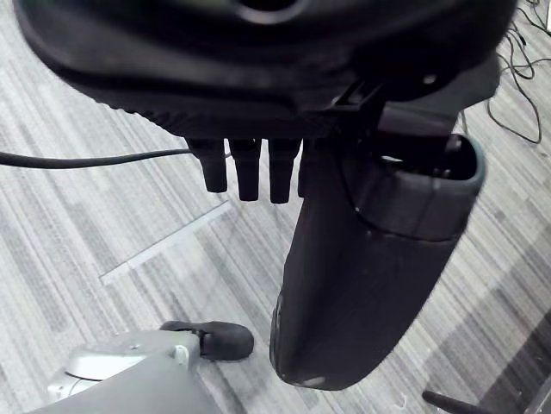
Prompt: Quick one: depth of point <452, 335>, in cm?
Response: 61.1 centimetres

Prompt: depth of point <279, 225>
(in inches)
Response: 24.3 inches

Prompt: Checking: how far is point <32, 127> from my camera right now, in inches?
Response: 24.2 inches

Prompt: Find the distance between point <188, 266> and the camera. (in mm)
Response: 566 millimetres

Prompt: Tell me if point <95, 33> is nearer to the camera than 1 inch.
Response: Nope

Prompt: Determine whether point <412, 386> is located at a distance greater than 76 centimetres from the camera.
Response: Nope

